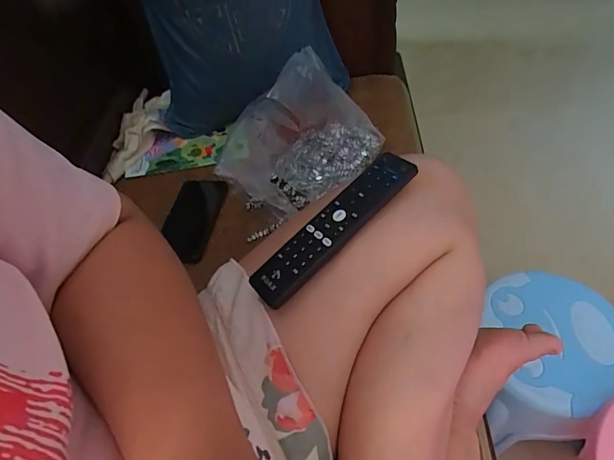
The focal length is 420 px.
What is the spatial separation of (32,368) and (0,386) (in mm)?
14

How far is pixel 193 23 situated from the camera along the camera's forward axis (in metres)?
0.69

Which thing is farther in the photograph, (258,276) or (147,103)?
(147,103)

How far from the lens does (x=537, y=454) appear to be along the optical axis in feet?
2.58

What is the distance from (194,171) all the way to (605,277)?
1.21m

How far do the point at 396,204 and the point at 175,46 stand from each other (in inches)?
22.66

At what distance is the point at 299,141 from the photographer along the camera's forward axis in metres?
0.72

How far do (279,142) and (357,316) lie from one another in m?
0.38

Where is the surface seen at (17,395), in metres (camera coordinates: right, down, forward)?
(-0.116, 0.067, 0.175)

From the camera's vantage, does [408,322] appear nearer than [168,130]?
Yes

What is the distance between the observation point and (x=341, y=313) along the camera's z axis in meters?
0.34

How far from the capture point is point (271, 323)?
34.1cm

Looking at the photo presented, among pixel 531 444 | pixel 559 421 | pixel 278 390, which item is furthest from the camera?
pixel 531 444

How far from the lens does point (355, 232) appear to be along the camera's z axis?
0.34 meters

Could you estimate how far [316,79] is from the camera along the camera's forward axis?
2.145 feet

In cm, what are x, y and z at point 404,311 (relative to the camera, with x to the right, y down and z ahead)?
(8.1, 6.8, 34.1)

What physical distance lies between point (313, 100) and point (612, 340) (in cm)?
64.2

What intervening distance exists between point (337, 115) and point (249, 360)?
1.632ft

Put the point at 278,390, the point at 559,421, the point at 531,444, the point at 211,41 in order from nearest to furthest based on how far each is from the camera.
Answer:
the point at 278,390 → the point at 559,421 → the point at 211,41 → the point at 531,444

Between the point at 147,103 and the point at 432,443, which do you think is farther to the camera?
the point at 147,103

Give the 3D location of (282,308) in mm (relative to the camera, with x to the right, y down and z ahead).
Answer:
(-19, 63, 338)

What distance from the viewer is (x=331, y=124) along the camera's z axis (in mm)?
750

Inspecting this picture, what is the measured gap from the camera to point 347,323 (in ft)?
1.12
